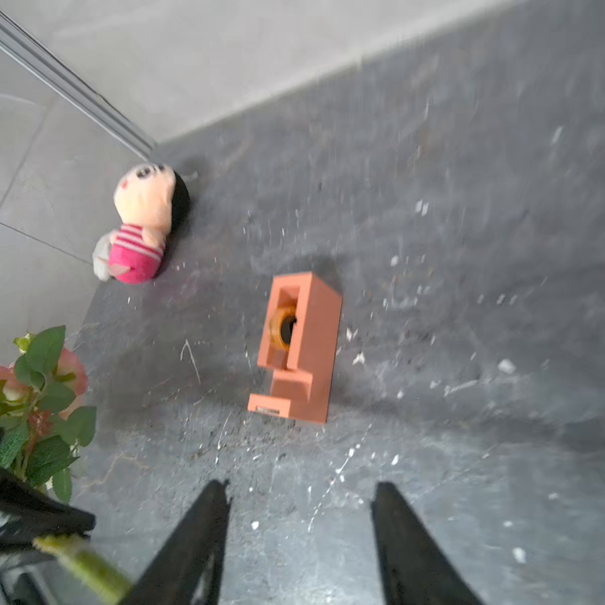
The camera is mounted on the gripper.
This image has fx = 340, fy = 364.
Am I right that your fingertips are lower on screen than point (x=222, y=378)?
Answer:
yes
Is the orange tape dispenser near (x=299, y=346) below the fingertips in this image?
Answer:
no
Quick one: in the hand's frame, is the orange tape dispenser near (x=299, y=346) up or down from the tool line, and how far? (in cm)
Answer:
down: 6.1
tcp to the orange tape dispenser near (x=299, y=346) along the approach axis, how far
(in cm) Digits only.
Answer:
16.5
